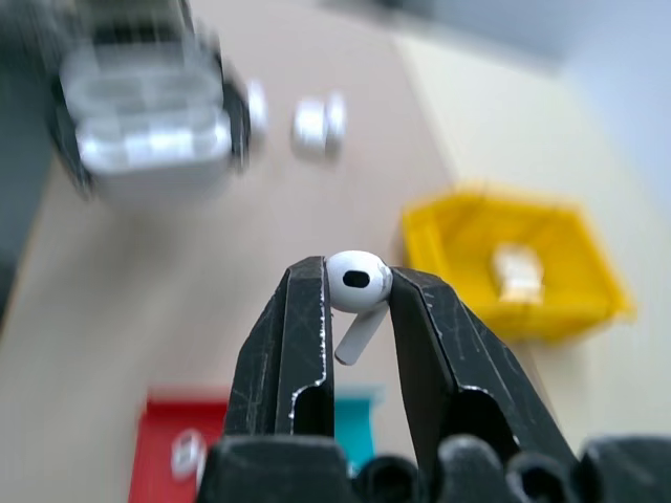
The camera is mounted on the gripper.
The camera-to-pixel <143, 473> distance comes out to 21.6 cm.
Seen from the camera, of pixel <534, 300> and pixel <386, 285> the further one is pixel <534, 300>.
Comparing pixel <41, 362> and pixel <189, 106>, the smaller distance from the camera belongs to pixel <189, 106>.
